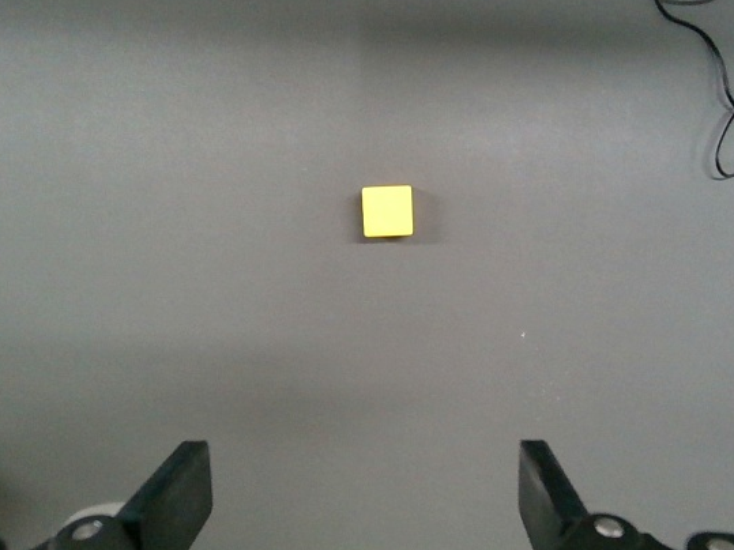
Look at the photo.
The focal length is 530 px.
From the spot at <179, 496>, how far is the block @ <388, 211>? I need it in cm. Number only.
42.8
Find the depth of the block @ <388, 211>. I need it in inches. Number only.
21.2
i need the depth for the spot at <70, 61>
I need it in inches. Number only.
23.3
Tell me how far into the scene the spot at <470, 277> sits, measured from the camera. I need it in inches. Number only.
23.3
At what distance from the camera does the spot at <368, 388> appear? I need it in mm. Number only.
622
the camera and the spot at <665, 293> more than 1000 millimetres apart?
no
